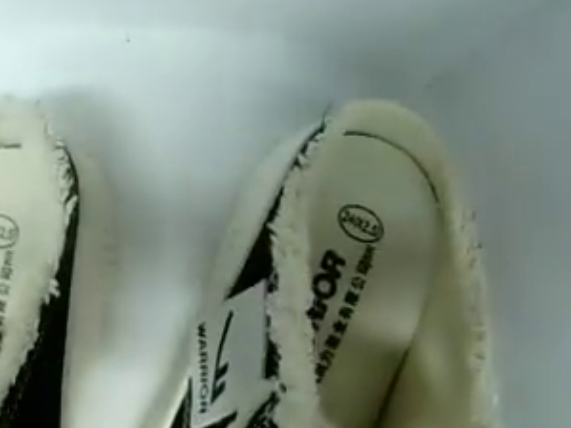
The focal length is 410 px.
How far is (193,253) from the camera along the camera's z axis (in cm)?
15.2

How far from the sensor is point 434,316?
5.19 inches

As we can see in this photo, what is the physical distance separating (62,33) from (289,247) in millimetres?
143

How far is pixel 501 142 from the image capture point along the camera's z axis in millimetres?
216

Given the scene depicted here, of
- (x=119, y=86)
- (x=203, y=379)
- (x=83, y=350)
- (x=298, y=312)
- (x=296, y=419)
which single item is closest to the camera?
(x=296, y=419)

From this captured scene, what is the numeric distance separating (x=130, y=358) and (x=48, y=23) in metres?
0.155

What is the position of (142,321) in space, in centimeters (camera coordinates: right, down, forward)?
(-5.4, 4.1, 14.2)

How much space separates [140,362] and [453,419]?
0.373 ft

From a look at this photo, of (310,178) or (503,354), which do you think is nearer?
(310,178)

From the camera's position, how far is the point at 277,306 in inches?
3.60

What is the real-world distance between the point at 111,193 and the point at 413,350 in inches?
5.00

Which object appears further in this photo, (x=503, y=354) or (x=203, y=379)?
(x=503, y=354)

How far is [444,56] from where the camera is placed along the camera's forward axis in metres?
0.175

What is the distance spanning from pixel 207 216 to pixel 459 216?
0.095 meters

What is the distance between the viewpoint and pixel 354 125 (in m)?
0.143

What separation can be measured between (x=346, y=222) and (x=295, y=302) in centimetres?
5.7

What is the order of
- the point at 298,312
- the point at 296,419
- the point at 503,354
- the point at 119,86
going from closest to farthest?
the point at 296,419 < the point at 298,312 < the point at 119,86 < the point at 503,354

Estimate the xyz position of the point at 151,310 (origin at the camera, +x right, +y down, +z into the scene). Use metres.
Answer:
(-0.050, 0.036, 0.144)

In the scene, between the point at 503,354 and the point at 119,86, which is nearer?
the point at 119,86

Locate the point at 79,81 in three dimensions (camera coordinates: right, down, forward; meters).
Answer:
(-0.082, -0.061, 0.150)

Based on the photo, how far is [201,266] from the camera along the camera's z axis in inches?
5.99

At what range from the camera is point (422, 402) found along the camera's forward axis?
4.44 inches

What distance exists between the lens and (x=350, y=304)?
140mm
